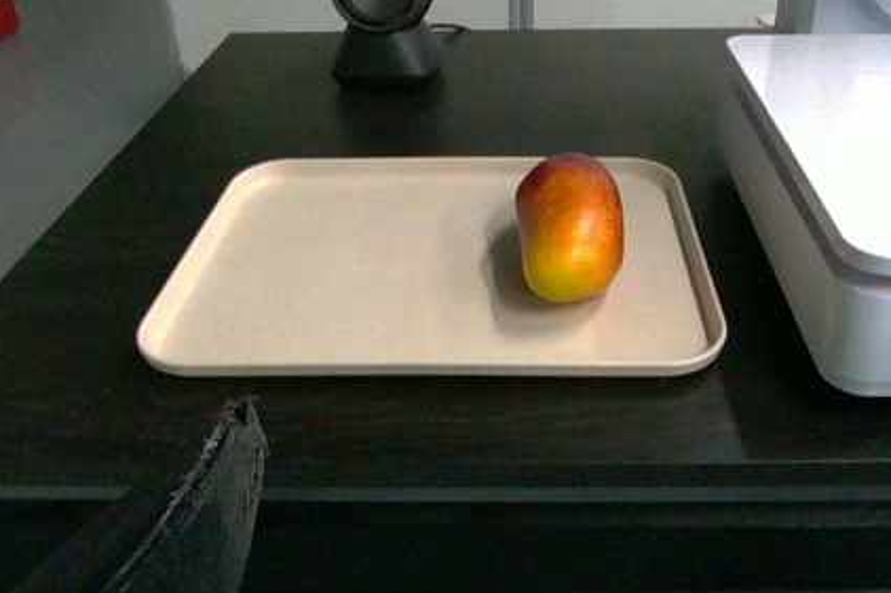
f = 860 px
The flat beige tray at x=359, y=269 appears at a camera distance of 49.9 cm.
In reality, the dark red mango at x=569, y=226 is 5.8 cm wide.
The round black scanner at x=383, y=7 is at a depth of 72.2 cm.
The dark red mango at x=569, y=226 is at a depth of 44.5 cm.
